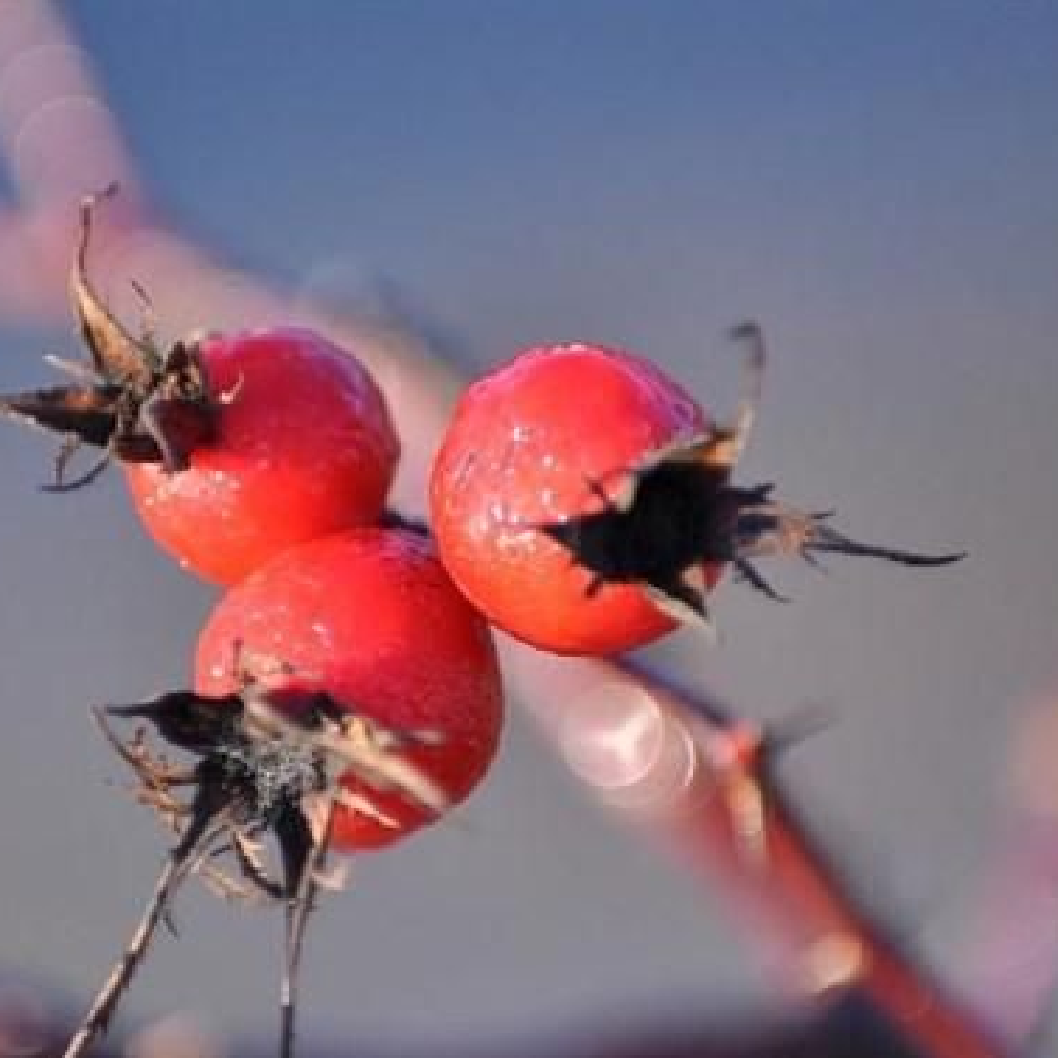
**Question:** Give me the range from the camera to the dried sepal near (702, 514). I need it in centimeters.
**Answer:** 14.1

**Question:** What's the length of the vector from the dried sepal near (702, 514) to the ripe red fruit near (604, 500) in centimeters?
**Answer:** 0.4

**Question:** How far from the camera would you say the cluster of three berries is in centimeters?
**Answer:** 15.0

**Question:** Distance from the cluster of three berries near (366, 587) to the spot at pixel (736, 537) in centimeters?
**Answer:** 1.8

